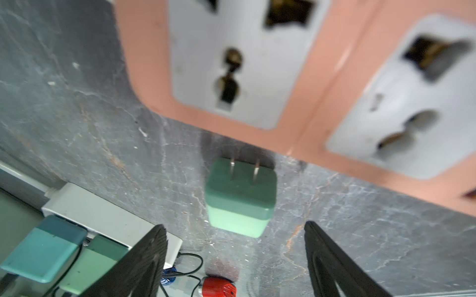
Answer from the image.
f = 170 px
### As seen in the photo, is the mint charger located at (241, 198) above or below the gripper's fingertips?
Above

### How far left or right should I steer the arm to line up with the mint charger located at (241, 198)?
Right 0.3 cm

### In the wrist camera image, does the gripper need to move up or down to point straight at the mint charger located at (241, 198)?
Up

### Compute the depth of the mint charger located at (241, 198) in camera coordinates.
9.2 cm

